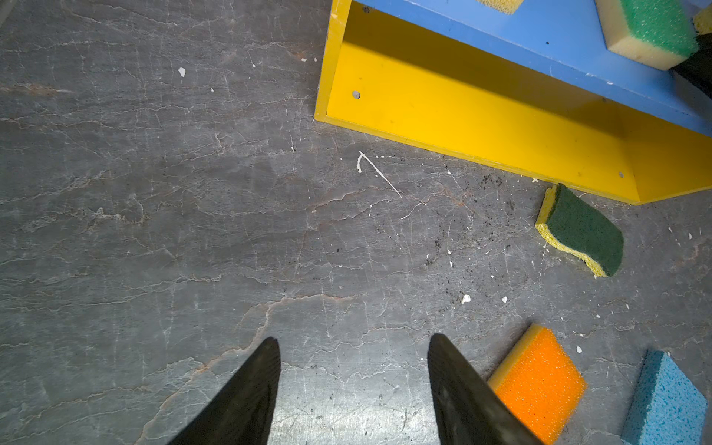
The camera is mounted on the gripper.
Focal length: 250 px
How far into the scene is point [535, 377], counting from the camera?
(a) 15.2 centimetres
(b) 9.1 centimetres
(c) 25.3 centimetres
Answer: c
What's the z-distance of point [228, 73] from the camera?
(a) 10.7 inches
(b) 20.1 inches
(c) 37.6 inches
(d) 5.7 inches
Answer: a
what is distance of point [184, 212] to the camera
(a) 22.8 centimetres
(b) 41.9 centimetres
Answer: a
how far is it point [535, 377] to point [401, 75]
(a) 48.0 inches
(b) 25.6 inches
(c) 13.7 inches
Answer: c
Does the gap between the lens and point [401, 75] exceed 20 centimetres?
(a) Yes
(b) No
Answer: a
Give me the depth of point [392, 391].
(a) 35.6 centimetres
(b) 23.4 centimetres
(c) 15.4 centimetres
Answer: b
